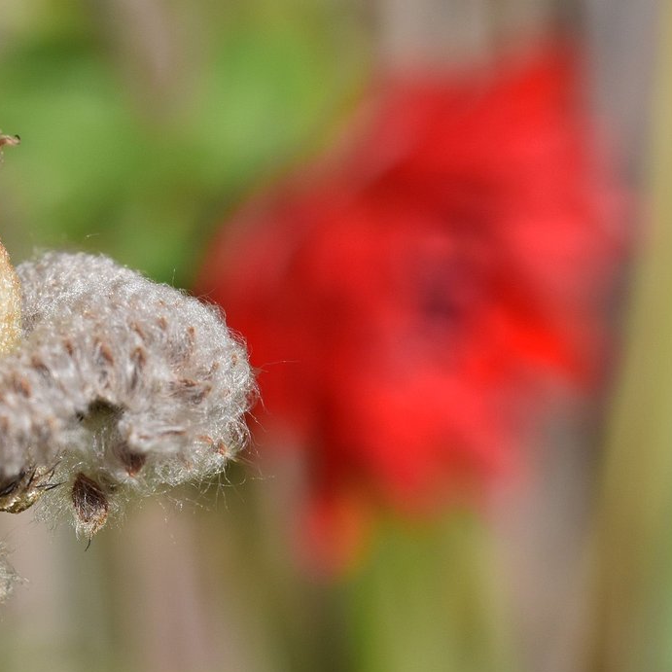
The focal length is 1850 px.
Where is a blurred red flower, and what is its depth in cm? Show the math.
Location: (427, 284)
Endpoints: (311, 535), (561, 45)
Apparent span = √((561 - 311)² + (535 - 45)²) = 550 px
Real span ≈ 5.9 cm
Depth = focal length · real span / apparent span = 1850 · 5.9 / 550 = 19.8 cm
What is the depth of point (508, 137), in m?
0.193
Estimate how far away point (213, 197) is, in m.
0.225
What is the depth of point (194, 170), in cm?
22.3
